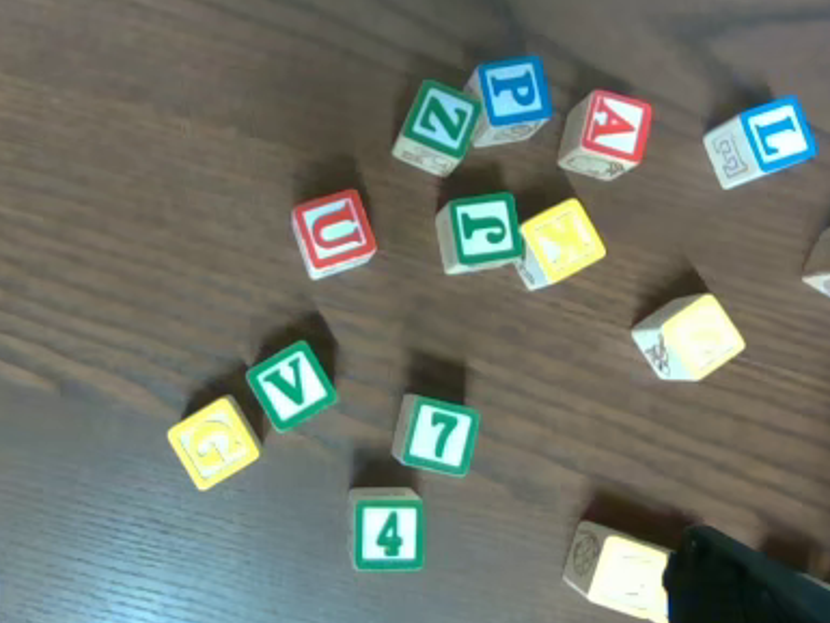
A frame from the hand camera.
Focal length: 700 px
<question>Is a left pan the correct fix for the yellow block at column 212, row 438 being off-centre?</question>
<answer>yes</answer>
<question>Is the list [the yellow block at column 212, row 438, the wooden block at column 762, row 143] already sorted by image x from smallest to largest, with x growing rightward?</question>
<answer>yes</answer>
<question>To push the wooden block at column 762, row 143 off the nearer of the photo's left and right edges, which side of it do I poke, left or right?</question>
<answer>left</answer>
